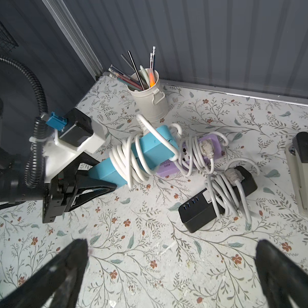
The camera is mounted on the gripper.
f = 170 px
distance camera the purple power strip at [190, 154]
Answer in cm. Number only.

37.7

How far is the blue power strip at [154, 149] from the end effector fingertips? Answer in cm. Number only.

18.4

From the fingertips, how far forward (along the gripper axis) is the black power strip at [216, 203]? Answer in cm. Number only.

18.0

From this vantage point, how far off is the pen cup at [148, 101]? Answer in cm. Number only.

47.9

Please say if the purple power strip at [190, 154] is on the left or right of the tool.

right

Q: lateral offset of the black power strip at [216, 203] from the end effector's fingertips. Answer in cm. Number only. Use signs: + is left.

-7.8

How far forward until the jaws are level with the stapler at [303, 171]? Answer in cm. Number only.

21.3

